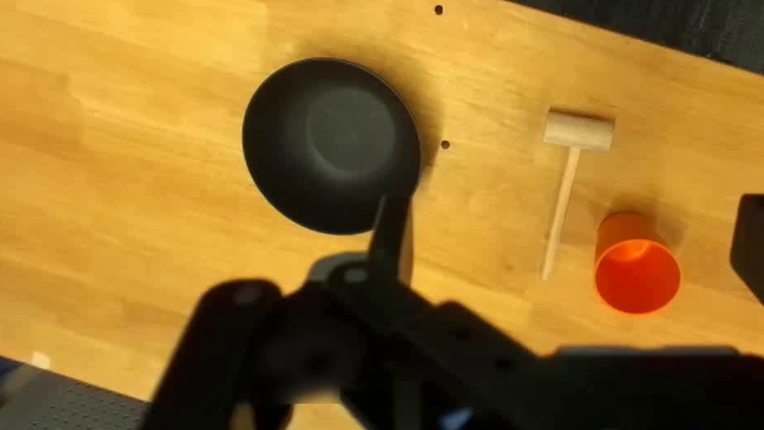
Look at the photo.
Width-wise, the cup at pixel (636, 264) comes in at 8.0 cm.
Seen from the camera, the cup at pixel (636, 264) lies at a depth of 61.5 cm.
